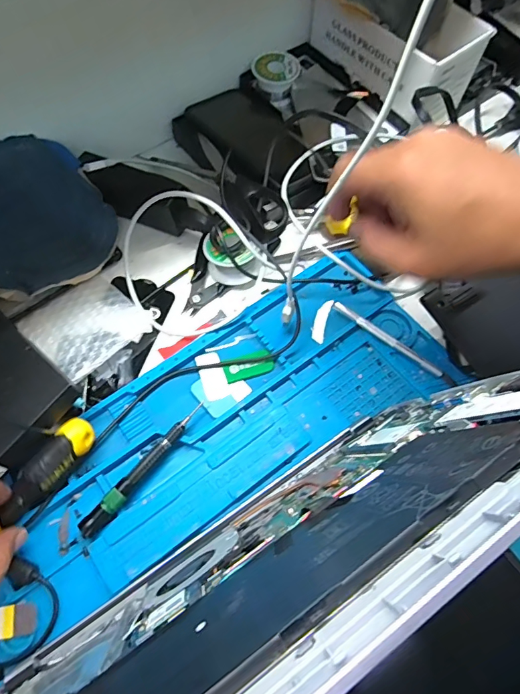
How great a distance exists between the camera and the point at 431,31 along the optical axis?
0.503 metres

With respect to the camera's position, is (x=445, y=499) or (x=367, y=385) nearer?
(x=445, y=499)

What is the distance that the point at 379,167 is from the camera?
0.873 feet

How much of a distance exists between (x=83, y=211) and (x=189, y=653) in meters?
0.396

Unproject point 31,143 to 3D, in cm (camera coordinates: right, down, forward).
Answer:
(-21.8, -19.3, 41.1)

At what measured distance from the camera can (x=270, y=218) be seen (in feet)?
1.441

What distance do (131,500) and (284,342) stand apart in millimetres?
187

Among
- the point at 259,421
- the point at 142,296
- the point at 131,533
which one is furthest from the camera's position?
the point at 142,296

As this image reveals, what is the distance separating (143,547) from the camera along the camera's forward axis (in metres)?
0.314

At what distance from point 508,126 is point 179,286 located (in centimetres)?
44.2

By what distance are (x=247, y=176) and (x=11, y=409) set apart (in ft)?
0.983

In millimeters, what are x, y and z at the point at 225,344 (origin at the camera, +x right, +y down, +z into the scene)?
(-32, -2, 397)

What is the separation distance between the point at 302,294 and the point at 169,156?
0.790 feet

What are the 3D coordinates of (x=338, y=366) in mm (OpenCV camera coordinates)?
(71, 18, 392)

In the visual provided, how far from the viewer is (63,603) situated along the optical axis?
30.1cm

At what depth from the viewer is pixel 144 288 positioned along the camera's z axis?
424 mm

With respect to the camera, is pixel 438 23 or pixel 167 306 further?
pixel 438 23

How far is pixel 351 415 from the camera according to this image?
0.370 meters

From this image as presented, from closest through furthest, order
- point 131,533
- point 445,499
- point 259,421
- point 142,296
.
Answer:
point 445,499, point 131,533, point 259,421, point 142,296

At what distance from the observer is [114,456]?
0.349 m

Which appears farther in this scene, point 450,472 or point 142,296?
point 142,296

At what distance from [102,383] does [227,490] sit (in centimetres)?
15.1

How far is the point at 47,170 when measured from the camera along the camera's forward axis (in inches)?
16.39
